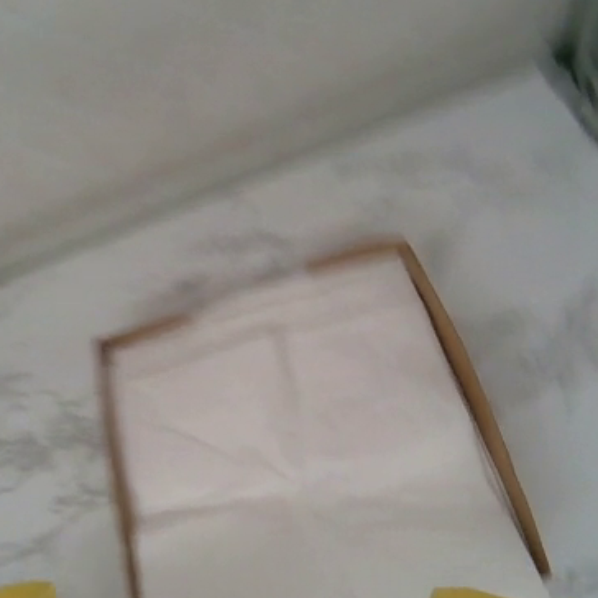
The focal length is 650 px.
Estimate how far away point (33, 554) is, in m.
0.429
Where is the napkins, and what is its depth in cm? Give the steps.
Location: (306, 478)
Edge pixels: (122, 537), (492, 413)
Span in pixels = √((492 − 122)² + (537 − 413)²) = 390 px
Physical span ≈ 21.5 cm
Depth = focal length × physical span / span in pixels = 650 × 21.5 / 390 = 35.8 cm
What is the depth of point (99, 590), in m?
0.409
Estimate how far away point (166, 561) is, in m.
0.354
